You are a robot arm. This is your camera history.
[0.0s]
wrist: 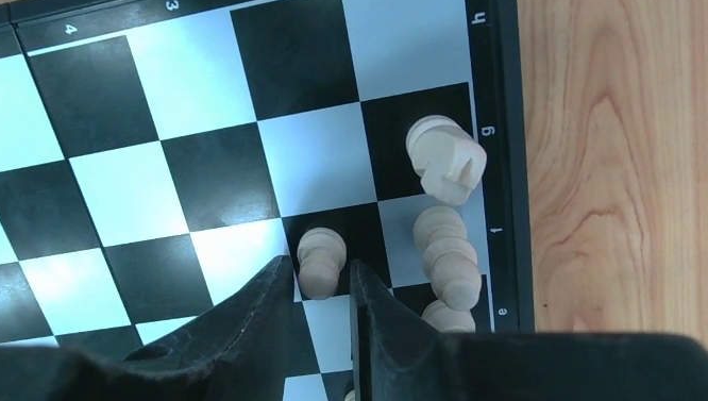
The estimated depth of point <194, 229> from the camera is 5.9 in.
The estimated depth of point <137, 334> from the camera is 6.5 in.
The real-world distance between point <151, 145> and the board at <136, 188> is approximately 0.6 in.
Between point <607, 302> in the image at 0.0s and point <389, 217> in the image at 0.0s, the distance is 3.8 in.
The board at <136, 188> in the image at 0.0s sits 5.7 in from the camera.
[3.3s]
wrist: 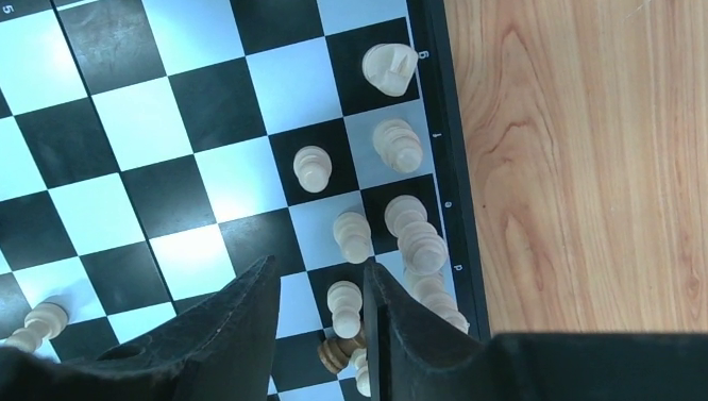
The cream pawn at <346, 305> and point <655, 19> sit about 7.1 in from each other.
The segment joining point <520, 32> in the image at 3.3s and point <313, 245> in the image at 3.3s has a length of 5.0 in.
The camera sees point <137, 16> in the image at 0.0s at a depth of 5.1 in.
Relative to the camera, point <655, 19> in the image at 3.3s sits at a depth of 7.8 in.
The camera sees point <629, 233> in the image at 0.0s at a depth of 6.5 in.
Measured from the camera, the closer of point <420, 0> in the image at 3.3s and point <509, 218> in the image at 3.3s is point <420, 0> in the image at 3.3s.
